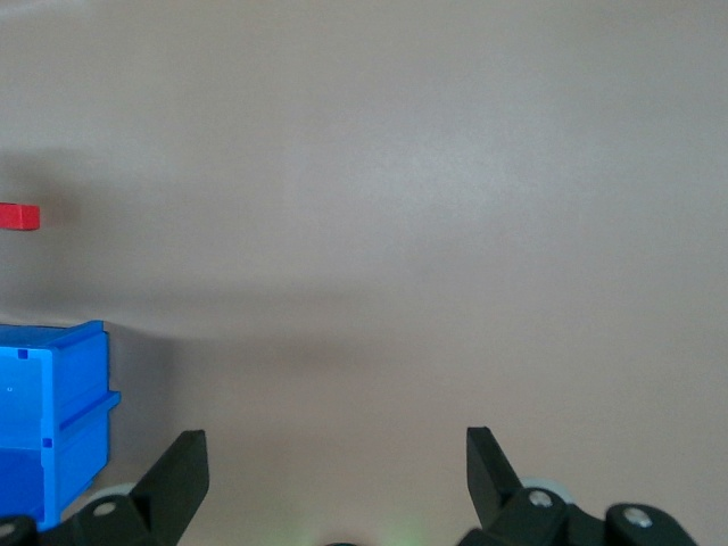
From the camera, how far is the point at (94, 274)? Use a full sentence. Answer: The range from the camera to the point at (94, 274) is 27 inches.
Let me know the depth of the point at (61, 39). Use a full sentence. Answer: The point at (61, 39) is at a depth of 25 inches.
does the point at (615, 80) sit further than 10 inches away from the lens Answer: yes
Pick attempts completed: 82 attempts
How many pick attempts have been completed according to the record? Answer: According to the record, 82 pick attempts have been completed.
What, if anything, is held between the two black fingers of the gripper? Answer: Nothing is held.
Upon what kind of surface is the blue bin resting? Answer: The blue bin is resting on a plain grey surface.
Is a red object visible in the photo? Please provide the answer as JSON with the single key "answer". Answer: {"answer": "yes"}
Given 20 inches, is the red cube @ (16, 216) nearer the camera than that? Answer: no
